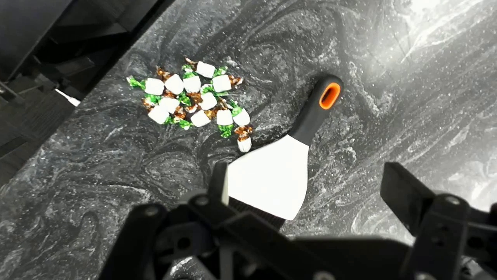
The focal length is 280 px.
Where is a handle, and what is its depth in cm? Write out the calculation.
Position in the image: (328, 88)
Endpoints: (298, 140), (335, 76)
Span in the image = sqrt((335 - 298)**2 + (140 - 76)**2) = 74 px
True span ~ 9.8 cm
Depth = focal length * true span / span in the image = 280 * 9.8 / 74 = 37.1 cm
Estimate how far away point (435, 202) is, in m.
0.12
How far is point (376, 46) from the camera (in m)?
0.39
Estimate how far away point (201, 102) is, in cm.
37.2
